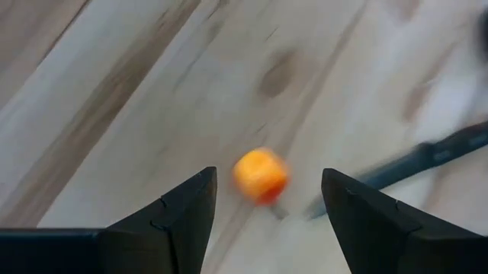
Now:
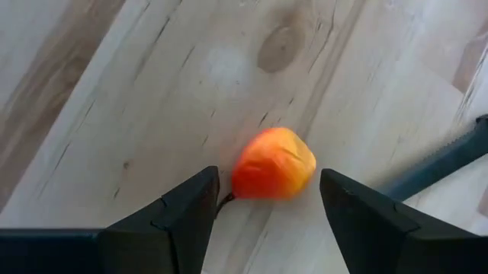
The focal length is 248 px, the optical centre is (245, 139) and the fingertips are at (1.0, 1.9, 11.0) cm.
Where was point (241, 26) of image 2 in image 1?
[250, 63]
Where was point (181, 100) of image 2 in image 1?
[200, 116]
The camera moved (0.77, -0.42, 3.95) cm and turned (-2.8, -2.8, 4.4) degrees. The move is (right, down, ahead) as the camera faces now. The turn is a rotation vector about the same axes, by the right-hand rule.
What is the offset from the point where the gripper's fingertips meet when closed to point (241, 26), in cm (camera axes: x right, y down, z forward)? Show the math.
Same point in image 1: (250, 63)
Lens distortion: small
Corrected for the turn = (250, 63) rotated by (2.8, 2.8, -4.4) degrees = (256, 49)
Disparity in y = 49 − 26 = 23 px
Pixels from centre = 49 − 139 = -90 px
Depth = (focal length × move down − pixels from centre × move ahead) ÷ disparity = (248 × (-0.42) − (-90) × 3.95) ÷ 23 = (-104.16 − (-355.5)) ÷ 23 = 251.34 ÷ 23 = 10.9 cm
Right of the camera = (x − centre x) × depth ÷ focal length = (241 − 245) × 10.9 ÷ 248 = -0.2 cm
Down from the camera = (y − centre y) × depth ÷ focal length = (26 − 139) × 10.9 ÷ 248 = -5.0 cm
From the fingertips = (right, down, depth) − fingertips = (-0.2, -5.0, 10.9) − (1.0, 1.9, 11.0) = (-1.2, -6.9, -0.1) cm
Would the fingertips close on that exact spot? no
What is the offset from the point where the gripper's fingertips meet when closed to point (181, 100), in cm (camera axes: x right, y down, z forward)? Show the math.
Same point in image 1: (200, 116)
Lens distortion: small
Corrected for the turn = (200, 116) rotated by (2.8, 2.8, -4.4) degrees = (210, 107)
Disparity in x = 210 − 181 = 29 px
Pixels from centre = 210 − 245 = -35 px
Depth = (focal length × move right − pixels from centre × move ahead) ÷ disparity = (248 × 0.77 − (-35) × 3.95) ÷ 29 = (190.96 − (-138.25)) ÷ 29 = 329.21 ÷ 29 = 11.4 cm
Right of the camera = (x − centre x) × depth ÷ focal length = (181 − 245) × 11.4 ÷ 248 = -2.9 cm
Down from the camera = (y − centre y) × depth ÷ focal length = (100 − 139) × 11.4 ÷ 248 = -1.8 cm
From the fingertips = (right, down, depth) − fingertips = (-2.9, -1.8, 11.4) − (1.0, 1.9, 11.0) = (-3.9, -3.7, 0.4) cm
Would the fingertips close on that exact spot? no
